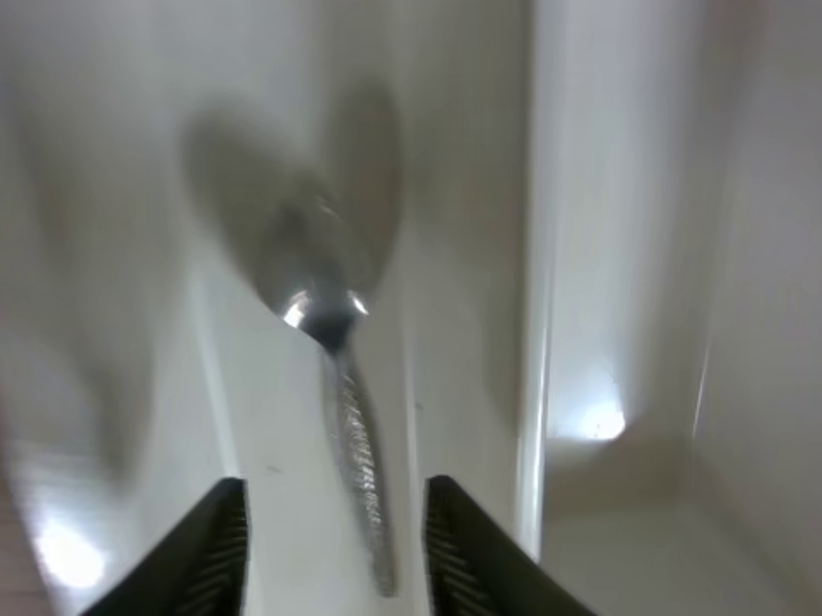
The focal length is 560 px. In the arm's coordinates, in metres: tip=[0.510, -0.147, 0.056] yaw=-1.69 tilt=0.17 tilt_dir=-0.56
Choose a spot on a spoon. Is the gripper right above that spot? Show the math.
Spoon: pixel (336, 368)
Spot straight below the gripper: (322, 373)
Gap right in the image: about 0.004 m
Gap up in the image: about 0.001 m
Image right, in the arm's axes = (cos(yaw), sin(yaw)) = (cos(-1.69), sin(-1.69)) = (-0.119, -0.993)
Image up, in the arm's axes = (-sin(yaw), cos(yaw)) = (0.993, -0.119)
Move = gap right * image right + gap up * image up = 0.004 * (-0.119, -0.993) + 0.001 * (0.993, -0.119) = (0.001, -0.004) m
New position = tip + move = (0.510, -0.147) + (0.001, -0.004) = (0.511, -0.151) m
Length of the move = sqrt(0.001^2 + (-0.004)^2) = 0.004 m
Lined up (within 0.02 m)? 0.004 < 0.02, so yes
